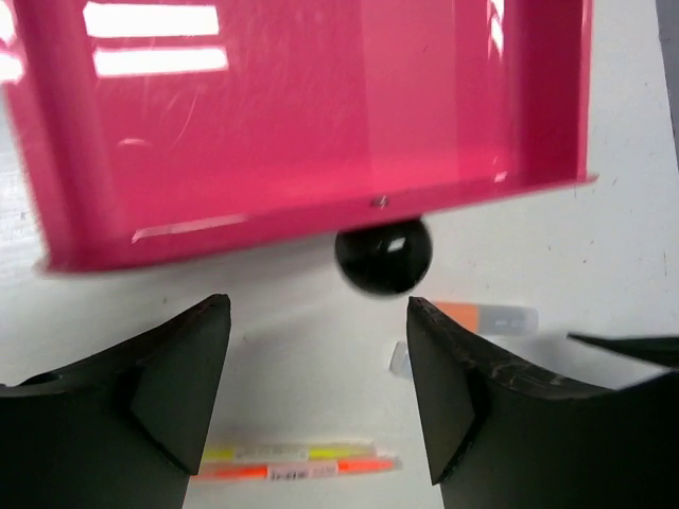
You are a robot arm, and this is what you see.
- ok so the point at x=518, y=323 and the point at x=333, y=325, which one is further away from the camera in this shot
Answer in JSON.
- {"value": "point at x=518, y=323"}
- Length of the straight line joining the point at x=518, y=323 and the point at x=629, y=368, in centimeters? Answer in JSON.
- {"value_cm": 17.8}
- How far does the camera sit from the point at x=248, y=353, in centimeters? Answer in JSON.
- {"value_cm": 25.0}
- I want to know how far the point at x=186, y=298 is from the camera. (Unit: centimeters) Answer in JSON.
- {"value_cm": 23.4}
